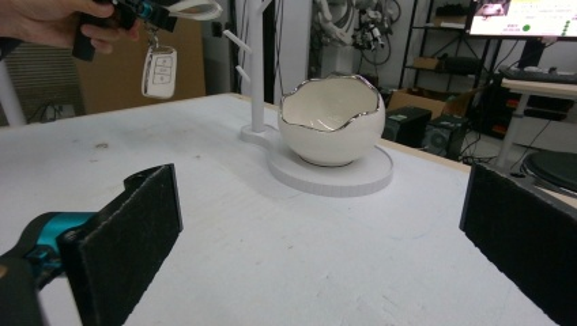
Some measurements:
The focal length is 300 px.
Question: So how far is pixel 57,55 from the car key fob at 157,69?
Answer: 118.5 inches.

Question: If I'm looking through this camera, how far away is the car key fob at 157,69?
Answer: 13.9 inches.

Question: Depth-wise, pixel 57,55 or pixel 373,193: which comes first?
Answer: Pixel 373,193.

Question: Kindly provide the distance between pixel 377,56 and pixel 497,139.
Answer: 56.7 inches.

Question: how far away is pixel 377,56 from the camera in this shot
Answer: 124.0 inches.

